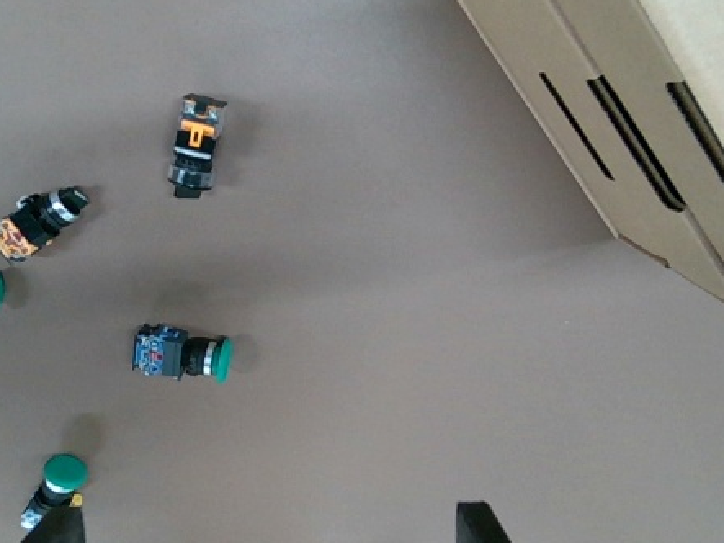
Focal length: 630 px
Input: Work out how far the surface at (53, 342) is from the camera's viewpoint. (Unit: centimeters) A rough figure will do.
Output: Approximately 53 centimeters.
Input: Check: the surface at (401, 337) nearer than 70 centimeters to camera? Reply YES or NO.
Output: YES.
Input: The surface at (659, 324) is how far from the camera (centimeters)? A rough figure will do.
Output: Looks like 56 centimeters.
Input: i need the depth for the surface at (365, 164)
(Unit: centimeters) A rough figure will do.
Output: 50 centimeters or so.
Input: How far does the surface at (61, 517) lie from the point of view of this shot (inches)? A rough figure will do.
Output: I'd estimate 5 inches.
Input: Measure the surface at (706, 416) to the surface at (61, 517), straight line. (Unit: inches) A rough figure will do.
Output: Around 24 inches.
